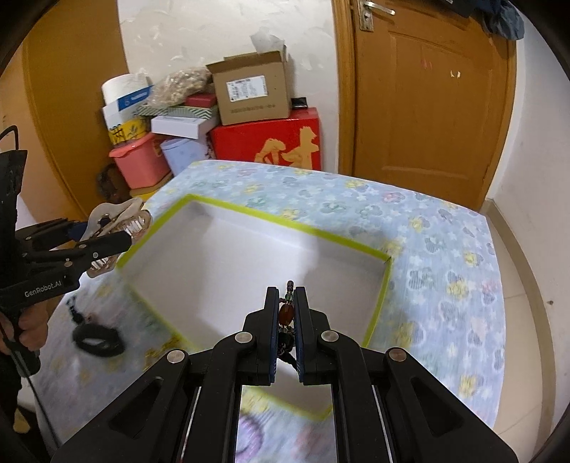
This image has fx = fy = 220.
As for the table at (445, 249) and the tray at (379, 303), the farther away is the table.
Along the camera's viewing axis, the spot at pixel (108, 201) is twenty-seven inches out.
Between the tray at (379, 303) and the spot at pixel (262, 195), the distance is nine inches.
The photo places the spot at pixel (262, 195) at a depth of thirteen inches.
